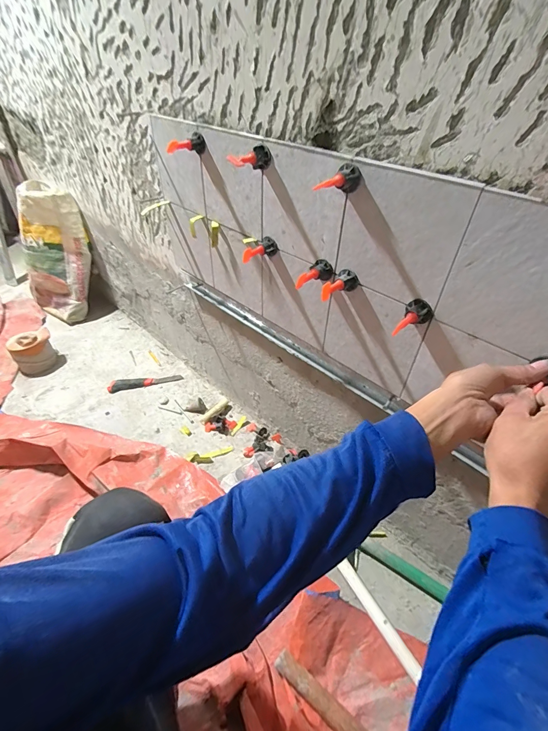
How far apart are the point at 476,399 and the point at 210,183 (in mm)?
535

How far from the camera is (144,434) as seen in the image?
95.0 centimetres

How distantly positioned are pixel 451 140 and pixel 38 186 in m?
1.396

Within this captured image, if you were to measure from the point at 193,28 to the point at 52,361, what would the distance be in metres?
1.001

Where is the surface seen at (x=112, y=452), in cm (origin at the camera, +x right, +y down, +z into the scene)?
(-39.6, 21.2, 84.7)

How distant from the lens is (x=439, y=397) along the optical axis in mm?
327

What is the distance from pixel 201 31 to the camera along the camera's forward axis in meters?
0.485

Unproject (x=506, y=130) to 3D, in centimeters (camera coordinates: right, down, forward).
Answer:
(21.1, -21.3, 31.4)

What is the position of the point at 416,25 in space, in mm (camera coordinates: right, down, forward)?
(132, -316, 321)

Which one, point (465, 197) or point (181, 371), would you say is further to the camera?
point (181, 371)

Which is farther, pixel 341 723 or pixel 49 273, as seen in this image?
pixel 49 273

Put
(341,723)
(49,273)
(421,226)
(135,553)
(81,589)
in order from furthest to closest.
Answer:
(49,273), (341,723), (421,226), (135,553), (81,589)

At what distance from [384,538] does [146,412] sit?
704mm

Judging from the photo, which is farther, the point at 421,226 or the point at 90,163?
the point at 90,163

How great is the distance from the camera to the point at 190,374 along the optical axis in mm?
1112

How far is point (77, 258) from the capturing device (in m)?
1.205

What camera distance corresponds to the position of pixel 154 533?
25.3cm

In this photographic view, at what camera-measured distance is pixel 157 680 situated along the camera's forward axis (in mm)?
220

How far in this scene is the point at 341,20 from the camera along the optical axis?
0.362 meters

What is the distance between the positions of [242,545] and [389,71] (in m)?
0.470

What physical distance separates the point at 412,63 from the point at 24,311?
145.0cm

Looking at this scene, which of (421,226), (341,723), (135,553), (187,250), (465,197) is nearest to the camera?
(135,553)

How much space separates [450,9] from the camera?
30.0cm
